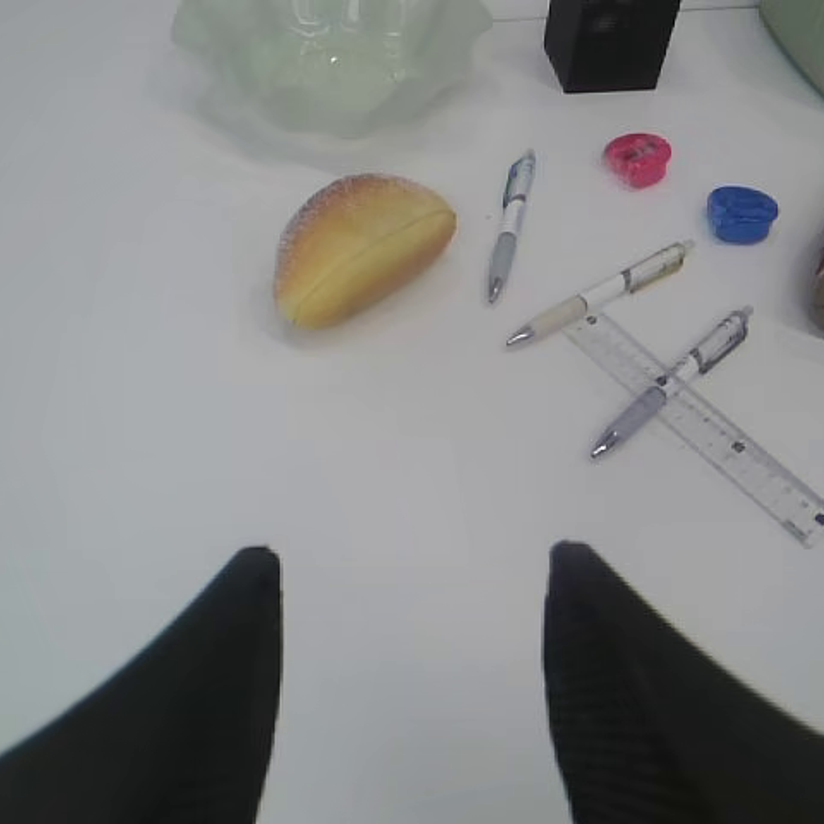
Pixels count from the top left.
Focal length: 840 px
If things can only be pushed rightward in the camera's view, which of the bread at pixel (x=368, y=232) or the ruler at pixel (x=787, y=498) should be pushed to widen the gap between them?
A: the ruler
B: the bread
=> A
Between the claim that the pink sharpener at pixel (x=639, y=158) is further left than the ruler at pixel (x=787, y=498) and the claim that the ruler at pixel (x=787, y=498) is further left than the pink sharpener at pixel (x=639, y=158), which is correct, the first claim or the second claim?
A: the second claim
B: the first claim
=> B
